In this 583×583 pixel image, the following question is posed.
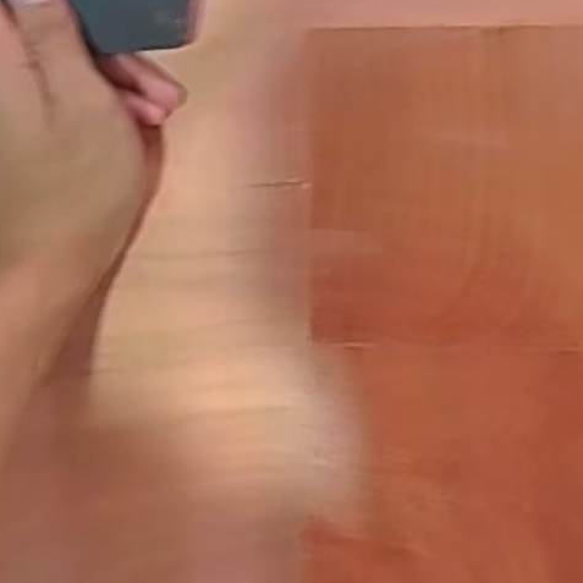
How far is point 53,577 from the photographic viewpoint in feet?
1.506

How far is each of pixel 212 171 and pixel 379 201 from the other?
3.18 inches

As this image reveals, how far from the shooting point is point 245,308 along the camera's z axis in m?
0.421

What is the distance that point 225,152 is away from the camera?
1.372 feet

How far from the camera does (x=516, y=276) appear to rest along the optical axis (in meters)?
0.395

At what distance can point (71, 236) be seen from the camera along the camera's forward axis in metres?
0.376

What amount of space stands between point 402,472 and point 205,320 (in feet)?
0.367

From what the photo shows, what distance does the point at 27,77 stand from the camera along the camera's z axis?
377 mm

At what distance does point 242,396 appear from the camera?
42.6 cm

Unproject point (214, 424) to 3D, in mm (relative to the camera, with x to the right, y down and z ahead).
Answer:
(-35, 60, 432)

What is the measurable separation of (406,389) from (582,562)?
0.346ft

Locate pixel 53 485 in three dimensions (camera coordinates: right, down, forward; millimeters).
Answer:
(-110, 89, 446)

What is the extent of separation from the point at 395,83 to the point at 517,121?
56mm

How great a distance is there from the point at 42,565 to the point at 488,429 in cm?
22.1

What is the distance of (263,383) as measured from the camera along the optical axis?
1.382 feet

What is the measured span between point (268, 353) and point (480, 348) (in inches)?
3.75

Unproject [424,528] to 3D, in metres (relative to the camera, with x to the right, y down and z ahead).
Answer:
(0.060, 0.103, 0.412)

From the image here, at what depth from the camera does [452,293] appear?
400mm
